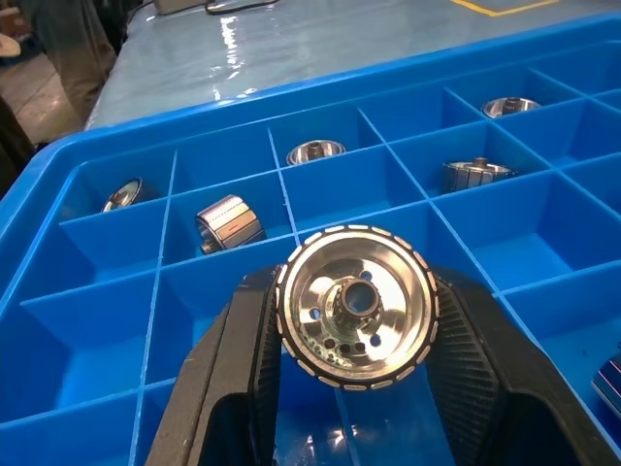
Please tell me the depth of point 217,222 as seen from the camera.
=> Point 217,222 sits about 16.6 cm away.
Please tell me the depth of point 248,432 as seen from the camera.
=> Point 248,432 sits about 6.1 cm away.
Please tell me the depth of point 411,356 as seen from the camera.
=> Point 411,356 sits about 7.7 cm away.
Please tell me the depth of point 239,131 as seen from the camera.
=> Point 239,131 sits about 21.7 cm away.
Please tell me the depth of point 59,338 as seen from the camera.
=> Point 59,338 sits about 15.7 cm away.
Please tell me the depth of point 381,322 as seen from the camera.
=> Point 381,322 sits about 8.1 cm away.
